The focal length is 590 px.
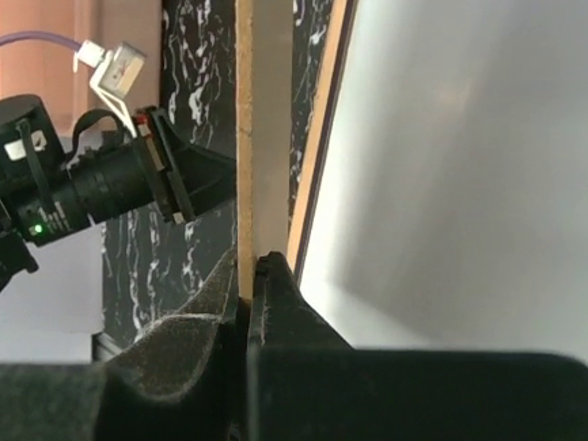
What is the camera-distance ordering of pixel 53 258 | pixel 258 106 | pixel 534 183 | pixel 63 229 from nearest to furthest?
pixel 258 106, pixel 534 183, pixel 63 229, pixel 53 258

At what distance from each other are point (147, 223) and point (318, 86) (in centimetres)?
36.7

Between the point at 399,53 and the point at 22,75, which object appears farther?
the point at 22,75

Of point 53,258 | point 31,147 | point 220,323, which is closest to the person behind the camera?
point 220,323

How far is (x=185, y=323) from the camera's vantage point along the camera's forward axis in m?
0.095

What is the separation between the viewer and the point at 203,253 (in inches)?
27.30

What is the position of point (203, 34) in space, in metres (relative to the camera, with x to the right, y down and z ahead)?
(-0.105, -0.214, 0.664)

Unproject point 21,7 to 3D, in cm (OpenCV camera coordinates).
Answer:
(-28.9, -22.5, 60.3)

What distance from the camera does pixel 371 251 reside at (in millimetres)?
503

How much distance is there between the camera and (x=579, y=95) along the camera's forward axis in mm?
366

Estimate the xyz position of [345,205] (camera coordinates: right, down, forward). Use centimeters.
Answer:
(4.5, -1.4, 52.0)

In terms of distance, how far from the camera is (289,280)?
0.120 meters

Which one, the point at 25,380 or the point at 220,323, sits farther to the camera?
the point at 220,323

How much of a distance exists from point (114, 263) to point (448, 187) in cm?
58.6

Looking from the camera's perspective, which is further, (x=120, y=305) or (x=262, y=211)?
(x=120, y=305)

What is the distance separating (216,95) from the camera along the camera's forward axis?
25.70 inches

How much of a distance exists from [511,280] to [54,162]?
35.2cm

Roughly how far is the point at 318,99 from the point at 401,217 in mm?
133

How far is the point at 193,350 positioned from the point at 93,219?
1.483 feet

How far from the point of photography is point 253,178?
4.75 inches

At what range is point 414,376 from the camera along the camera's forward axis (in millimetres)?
34

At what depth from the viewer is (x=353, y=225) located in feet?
1.689
